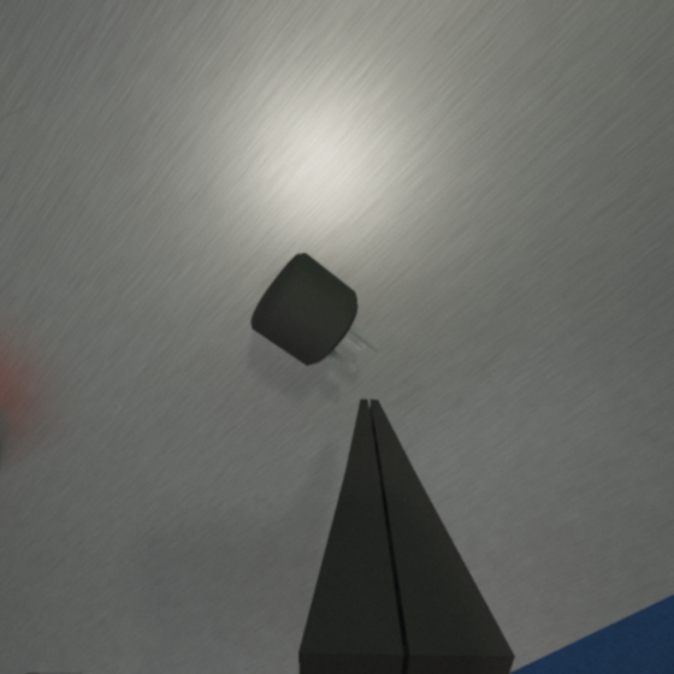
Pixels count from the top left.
> The spot at pixel 531,616 or the charger at pixel 309,314 — which is the hand nearer to? Answer in JSON.
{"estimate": "charger at pixel 309,314"}
> Aligning with the spot at pixel 135,154. Lateral correction? Vertical correction, in inches? Answer in JSON. Positive means right and down.
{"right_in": -3.2, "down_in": -3.1}
> Robot, how far forward along the gripper's pointing direction is the spot at pixel 236,391 from your fingertips, in inches? Answer in JSON.
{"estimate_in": 1.8}
> How far ahead of the fingertips is the spot at pixel 135,154, measured along the gripper's pointing direction, in inches? Answer in JSON.
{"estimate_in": 1.6}
> left/right distance from the fingertips to the spot at pixel 236,391
Measure in inches. Answer in JSON. Use signs: + is right.
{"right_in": -2.2}
